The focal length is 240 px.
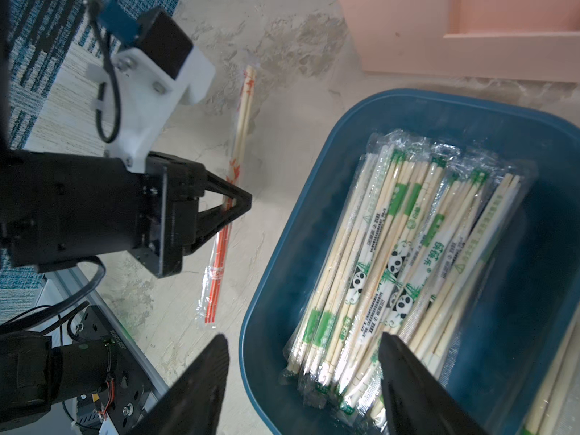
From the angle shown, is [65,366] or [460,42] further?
[65,366]

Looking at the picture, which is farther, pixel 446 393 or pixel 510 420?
pixel 510 420

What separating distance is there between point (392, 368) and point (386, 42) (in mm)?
240

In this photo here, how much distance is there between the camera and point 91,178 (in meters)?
0.142

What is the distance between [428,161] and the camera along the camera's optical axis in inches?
7.99

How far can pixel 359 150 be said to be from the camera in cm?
22.3

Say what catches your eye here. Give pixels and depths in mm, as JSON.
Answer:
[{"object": "chopsticks", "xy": [394, 244], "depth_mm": 204}, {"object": "box", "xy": [451, 99], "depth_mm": 157}]

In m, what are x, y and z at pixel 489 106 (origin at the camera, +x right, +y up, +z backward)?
(0.124, 0.065, -0.144)

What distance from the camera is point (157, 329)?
35.4 cm

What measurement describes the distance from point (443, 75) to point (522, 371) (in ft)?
0.741

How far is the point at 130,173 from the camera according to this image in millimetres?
156

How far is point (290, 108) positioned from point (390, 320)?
0.251 meters

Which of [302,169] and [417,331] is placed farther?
[302,169]

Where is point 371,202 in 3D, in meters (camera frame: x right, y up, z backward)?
(0.074, 0.013, -0.218)

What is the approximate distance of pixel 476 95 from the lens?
209 mm

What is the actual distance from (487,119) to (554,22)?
0.306 ft

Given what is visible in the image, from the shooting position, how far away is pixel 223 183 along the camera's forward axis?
0.199 metres

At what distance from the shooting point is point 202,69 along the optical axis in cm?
18.1
